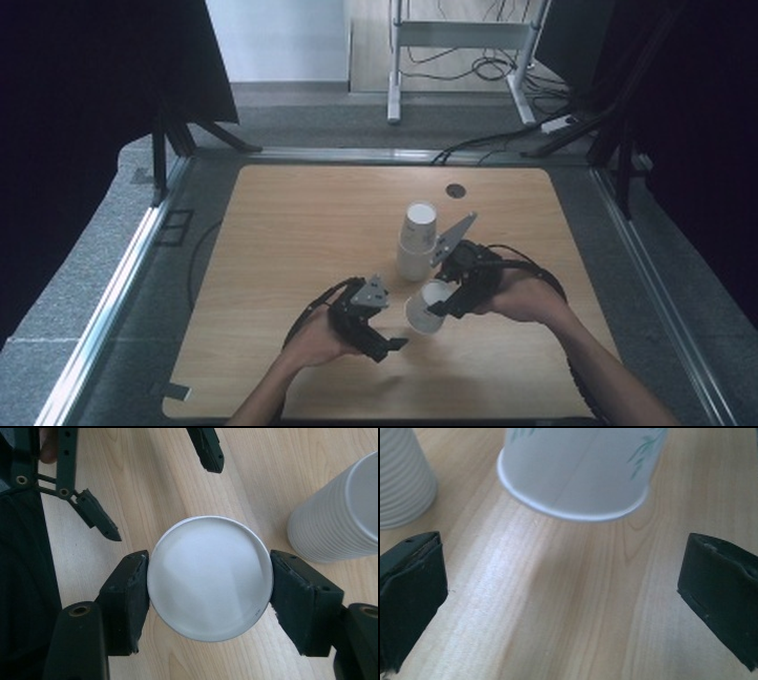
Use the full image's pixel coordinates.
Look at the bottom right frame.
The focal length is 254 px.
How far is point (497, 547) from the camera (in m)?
0.185
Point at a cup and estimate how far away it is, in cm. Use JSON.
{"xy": [582, 455], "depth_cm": 8.7}
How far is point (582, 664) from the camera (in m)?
0.148
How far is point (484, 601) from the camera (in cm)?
16.5
